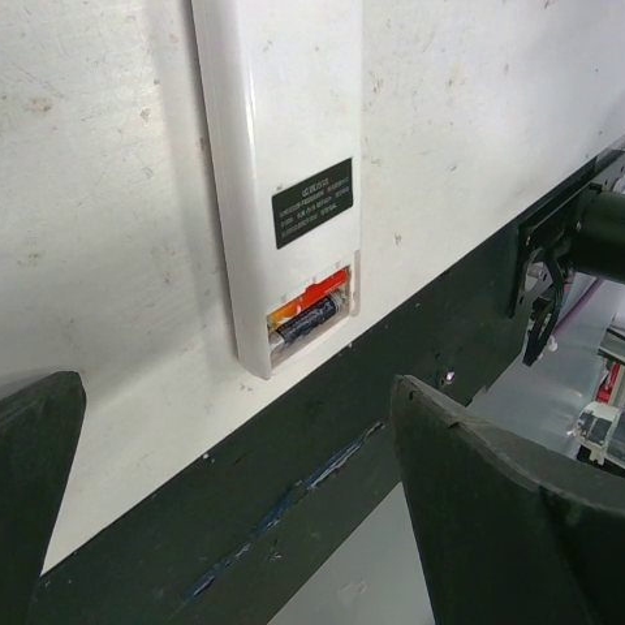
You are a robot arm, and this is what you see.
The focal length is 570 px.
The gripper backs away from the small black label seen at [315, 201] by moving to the left.
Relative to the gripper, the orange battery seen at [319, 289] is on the right.
